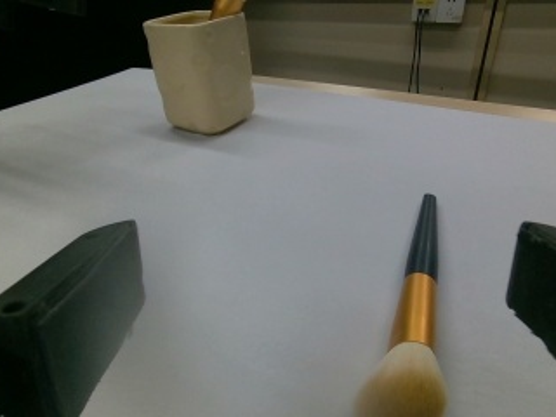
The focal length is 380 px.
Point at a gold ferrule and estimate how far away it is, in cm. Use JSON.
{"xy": [414, 325], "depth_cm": 16.4}
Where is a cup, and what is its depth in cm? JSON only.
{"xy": [198, 47], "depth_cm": 34.3}
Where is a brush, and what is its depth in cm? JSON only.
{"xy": [403, 391], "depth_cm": 13.5}
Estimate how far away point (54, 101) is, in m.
0.539
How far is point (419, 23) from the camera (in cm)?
133.3
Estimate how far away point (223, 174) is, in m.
0.326
